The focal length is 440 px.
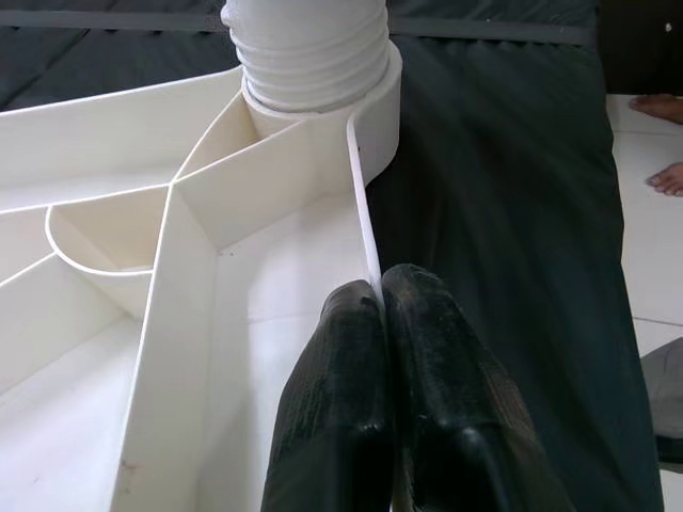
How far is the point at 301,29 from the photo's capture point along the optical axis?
0.427 ft

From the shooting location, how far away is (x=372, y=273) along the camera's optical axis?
0.316ft

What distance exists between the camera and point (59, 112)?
230mm

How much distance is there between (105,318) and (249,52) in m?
0.121

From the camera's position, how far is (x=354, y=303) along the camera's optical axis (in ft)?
0.237

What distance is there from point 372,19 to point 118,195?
0.367 ft

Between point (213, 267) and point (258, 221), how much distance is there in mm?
26

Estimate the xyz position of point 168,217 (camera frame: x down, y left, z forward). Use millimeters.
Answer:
(-11, 63, 146)

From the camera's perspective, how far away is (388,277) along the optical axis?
0.272 ft

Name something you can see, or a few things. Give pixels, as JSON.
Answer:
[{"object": "thin rim wall", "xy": [363, 202]}, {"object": "threaded corner socket", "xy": [308, 54]}]

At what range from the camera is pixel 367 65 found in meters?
0.154

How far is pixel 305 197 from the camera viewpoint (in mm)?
178

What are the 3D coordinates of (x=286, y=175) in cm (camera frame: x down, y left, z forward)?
(-2.8, 2.5, 16.4)

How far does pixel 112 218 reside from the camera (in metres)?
0.169

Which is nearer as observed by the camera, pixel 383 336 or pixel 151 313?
pixel 383 336

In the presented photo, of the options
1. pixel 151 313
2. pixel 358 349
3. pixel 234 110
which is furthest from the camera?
pixel 234 110

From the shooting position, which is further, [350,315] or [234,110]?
[234,110]

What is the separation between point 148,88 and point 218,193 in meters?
0.078
